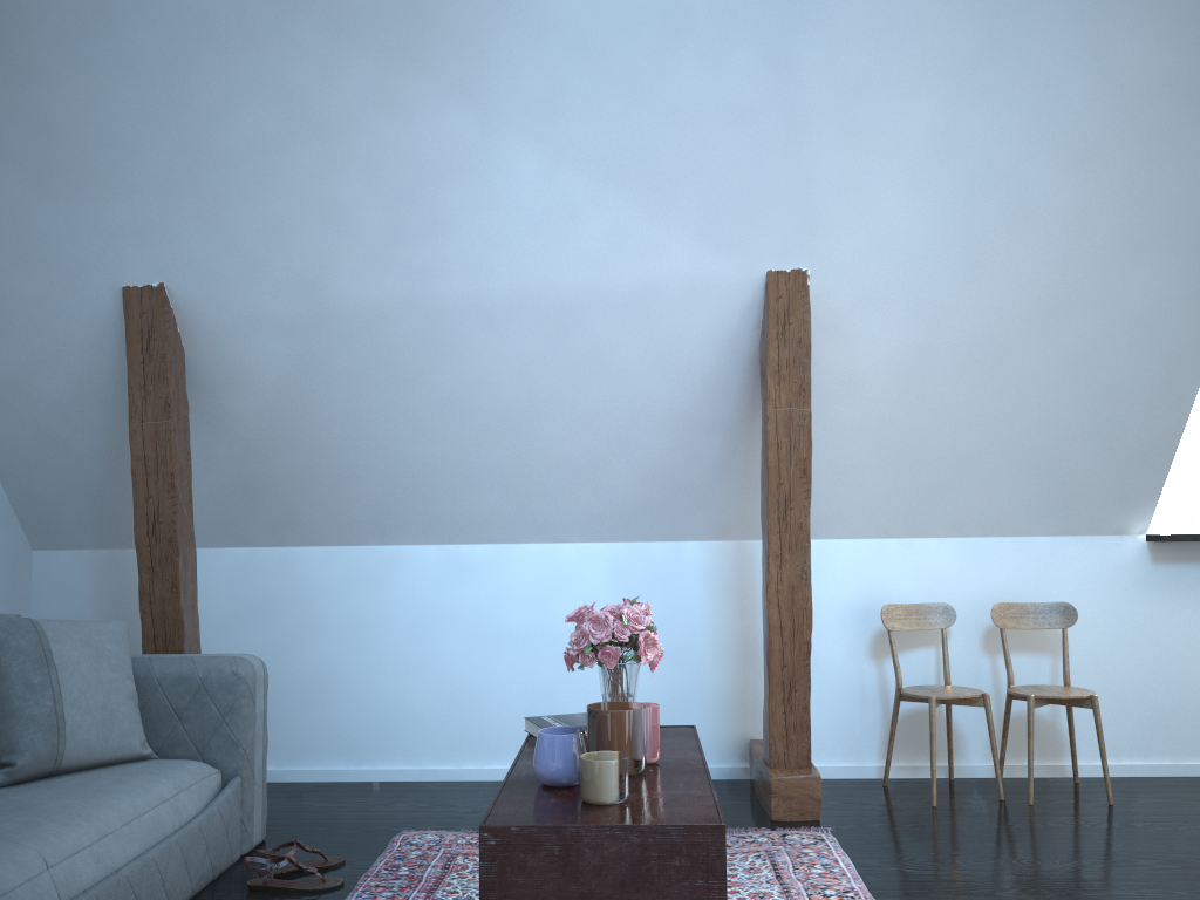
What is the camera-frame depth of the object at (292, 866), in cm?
294.3
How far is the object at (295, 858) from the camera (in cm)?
310.1
